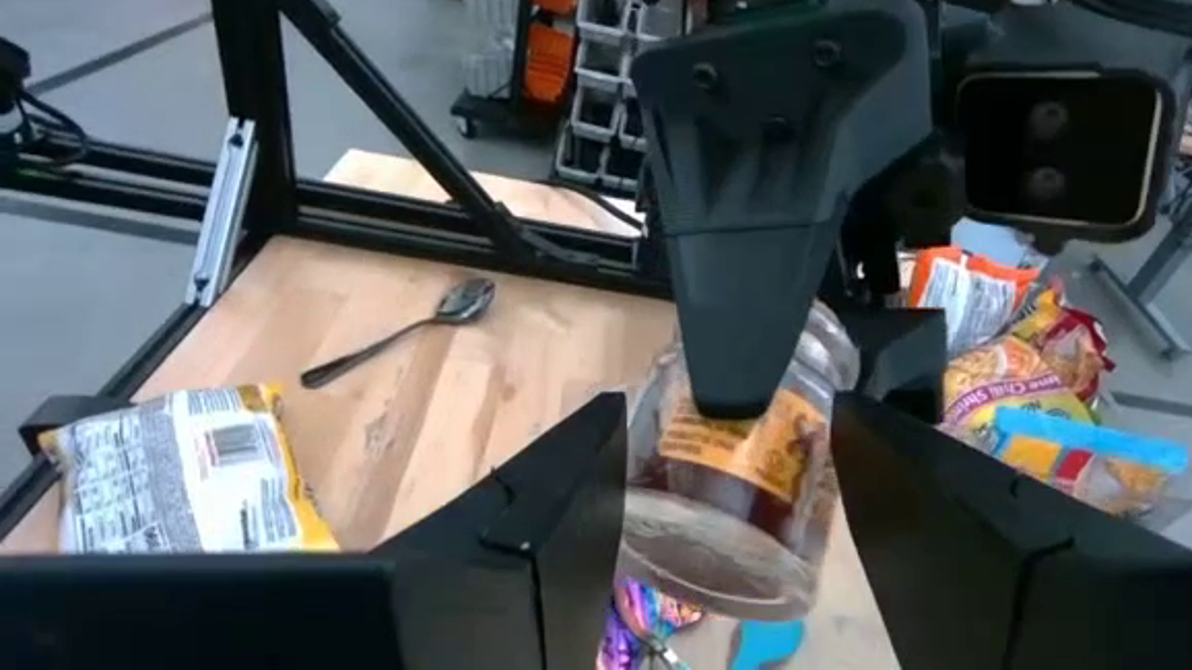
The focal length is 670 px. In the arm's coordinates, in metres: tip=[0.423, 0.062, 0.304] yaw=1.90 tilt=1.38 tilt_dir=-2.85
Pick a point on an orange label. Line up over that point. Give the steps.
Orange label: at (757, 450)
Where the gripper would land: (727, 416)
Gap right in the image: about 0.005 m
Gap up in the image: about -0.008 m
Image right, in the arm's axes = (cos(yaw), sin(yaw)) = (cos(1.90), sin(1.90)) = (-0.323, 0.946)
Image up, in the arm's axes = (-sin(yaw), cos(yaw)) = (-0.946, -0.323)
Move = gap right * image right + gap up * image up = 0.005 * (-0.323, 0.946) + (-0.008) * (-0.946, -0.323) = (0.006, 0.007) m
Target = tip + move = (0.423, 0.062) + (0.006, 0.007) = (0.429, 0.069) m
Distance to move = sqrt(0.006^2 + 0.007^2) = 0.009 m
Lined up to begin with (within 0.02 m)? 0.009 < 0.02, so yes
